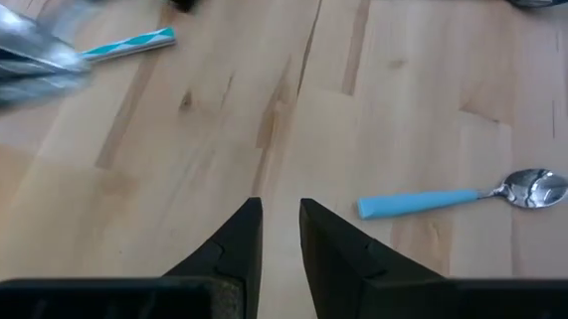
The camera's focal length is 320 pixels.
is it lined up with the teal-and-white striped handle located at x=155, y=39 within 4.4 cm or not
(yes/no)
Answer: no
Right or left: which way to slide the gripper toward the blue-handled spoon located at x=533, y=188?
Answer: The answer is right.
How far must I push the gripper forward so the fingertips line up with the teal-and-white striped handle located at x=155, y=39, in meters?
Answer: 0.178 m in the pointing direction.
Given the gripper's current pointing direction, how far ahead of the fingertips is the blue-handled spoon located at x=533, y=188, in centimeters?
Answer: 11.5 cm ahead.
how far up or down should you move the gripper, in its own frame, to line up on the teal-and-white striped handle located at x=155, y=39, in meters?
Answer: The gripper should go 0.055 m up.
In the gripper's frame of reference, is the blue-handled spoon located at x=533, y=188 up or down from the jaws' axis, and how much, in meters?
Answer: The gripper should go 0.047 m down.
